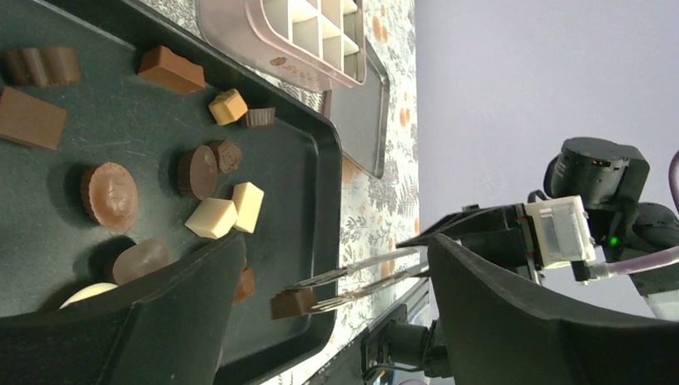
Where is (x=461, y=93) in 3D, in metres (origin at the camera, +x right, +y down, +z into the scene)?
(0.285, -0.232, 0.831)

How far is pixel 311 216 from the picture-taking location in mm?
397

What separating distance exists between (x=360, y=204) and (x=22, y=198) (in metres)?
0.40

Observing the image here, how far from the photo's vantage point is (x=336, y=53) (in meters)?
0.35

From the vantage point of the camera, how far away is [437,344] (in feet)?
1.73

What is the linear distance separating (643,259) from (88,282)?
0.38 m

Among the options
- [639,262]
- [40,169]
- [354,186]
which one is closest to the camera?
[40,169]

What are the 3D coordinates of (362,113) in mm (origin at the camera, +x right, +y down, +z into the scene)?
(34, -115, 527)

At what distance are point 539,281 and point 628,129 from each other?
588 mm

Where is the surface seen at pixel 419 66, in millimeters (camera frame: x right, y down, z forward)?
(194, -307, 869)

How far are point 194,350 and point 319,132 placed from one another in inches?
12.55

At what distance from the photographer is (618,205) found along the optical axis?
0.34m

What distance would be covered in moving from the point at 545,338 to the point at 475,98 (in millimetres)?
840

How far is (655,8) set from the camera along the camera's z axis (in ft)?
2.22

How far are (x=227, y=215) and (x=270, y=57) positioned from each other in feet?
0.44

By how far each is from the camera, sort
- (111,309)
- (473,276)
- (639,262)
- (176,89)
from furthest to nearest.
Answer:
(639,262)
(176,89)
(473,276)
(111,309)

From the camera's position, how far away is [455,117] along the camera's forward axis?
84.0 centimetres

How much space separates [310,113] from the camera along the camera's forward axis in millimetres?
356

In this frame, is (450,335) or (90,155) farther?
(90,155)

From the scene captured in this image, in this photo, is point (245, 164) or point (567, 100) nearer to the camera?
point (245, 164)

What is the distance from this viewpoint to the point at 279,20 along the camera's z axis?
27.7 cm

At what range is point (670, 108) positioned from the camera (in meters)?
0.67

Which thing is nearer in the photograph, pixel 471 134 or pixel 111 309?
pixel 111 309
